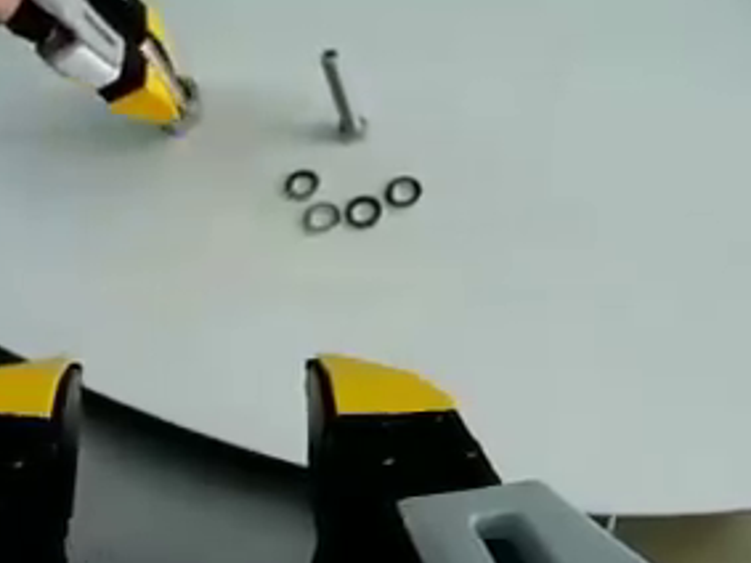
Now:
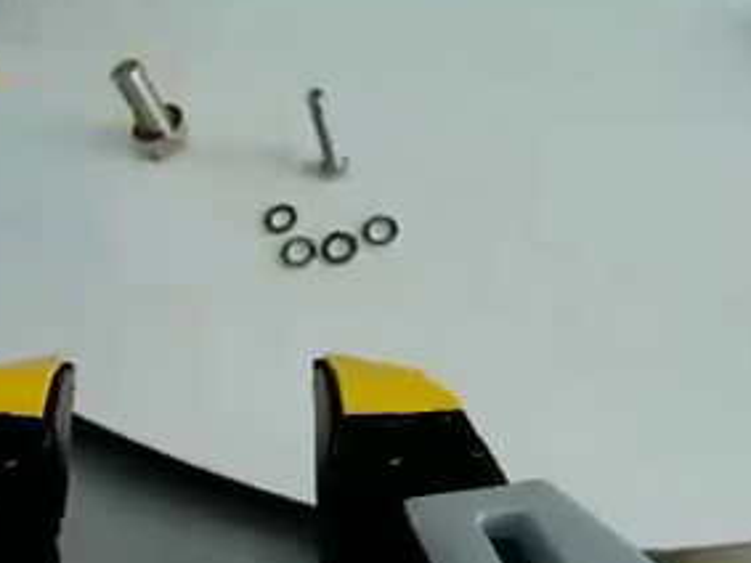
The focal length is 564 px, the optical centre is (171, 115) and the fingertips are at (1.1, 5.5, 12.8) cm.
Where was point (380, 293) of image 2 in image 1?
[403, 256]
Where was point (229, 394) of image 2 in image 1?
[246, 369]
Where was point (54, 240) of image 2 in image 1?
[72, 221]
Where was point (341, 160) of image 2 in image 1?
[359, 122]
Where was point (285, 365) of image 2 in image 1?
[303, 336]
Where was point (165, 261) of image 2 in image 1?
[184, 235]
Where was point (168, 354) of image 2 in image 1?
[187, 329]
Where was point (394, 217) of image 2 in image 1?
[416, 177]
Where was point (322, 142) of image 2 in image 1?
[339, 104]
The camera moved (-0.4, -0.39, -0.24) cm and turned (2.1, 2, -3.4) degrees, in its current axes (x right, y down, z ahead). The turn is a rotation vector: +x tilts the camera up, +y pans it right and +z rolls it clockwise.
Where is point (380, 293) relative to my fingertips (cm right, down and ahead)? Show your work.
In image 1: (403, 256)
Lens distortion: too large to triangulate
Estimated depth ≈ 24.4 cm
Right of the camera ≈ 9.9 cm
Down from the camera ≈ 8.4 cm
From the fingertips = (right, down, depth) − fingertips = (9.9, 8.4, 24.4) − (1.1, 5.5, 12.8) = (8.8, 2.9, 11.6) cm
Between the fingers? no
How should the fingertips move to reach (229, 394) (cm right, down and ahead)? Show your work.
In image 1: (246, 369)
Lens distortion: too large to triangulate
Estimated depth ≈ 23.8 cm
Right of the camera ≈ 2.7 cm
Down from the camera ≈ 13.0 cm
From the fingertips = (right, down, depth) − fingertips = (2.7, 13.0, 23.8) − (1.1, 5.5, 12.8) = (1.6, 7.5, 11.0) cm
Between the fingers? no
